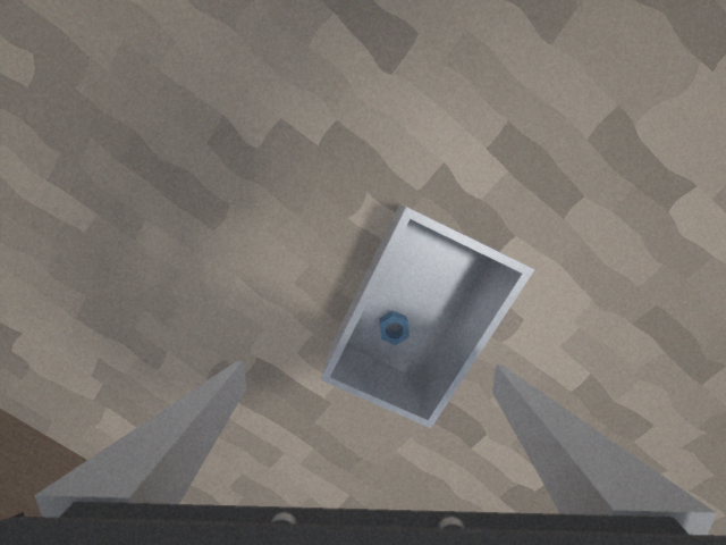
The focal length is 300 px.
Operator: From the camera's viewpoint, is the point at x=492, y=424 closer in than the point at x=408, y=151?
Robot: no
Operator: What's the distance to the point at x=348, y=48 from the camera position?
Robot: 14.5cm
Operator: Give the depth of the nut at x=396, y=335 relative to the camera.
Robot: 17.4cm
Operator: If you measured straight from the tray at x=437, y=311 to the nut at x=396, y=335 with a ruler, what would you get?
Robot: 2.7cm
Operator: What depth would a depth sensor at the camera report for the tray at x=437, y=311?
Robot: 17.4cm
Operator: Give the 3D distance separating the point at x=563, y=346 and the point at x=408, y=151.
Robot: 14.6cm
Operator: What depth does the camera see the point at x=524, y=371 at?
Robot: 18.4cm
